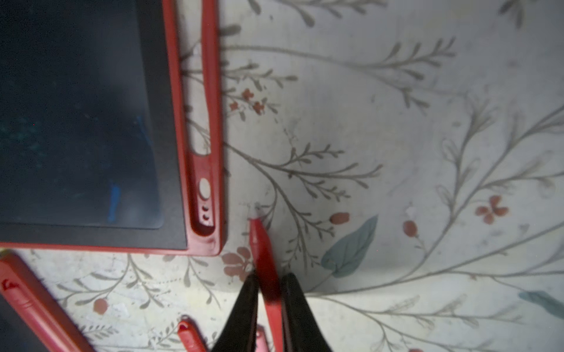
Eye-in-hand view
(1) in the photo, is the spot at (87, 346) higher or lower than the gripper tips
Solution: lower
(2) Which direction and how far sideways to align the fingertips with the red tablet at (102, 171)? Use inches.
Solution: left: 2.7 inches
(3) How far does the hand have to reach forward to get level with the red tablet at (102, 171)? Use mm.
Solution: 8 millimetres
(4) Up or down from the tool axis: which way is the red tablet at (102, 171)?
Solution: up
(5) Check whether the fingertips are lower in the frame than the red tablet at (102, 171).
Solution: yes
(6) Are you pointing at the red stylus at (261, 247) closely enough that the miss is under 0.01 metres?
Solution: no
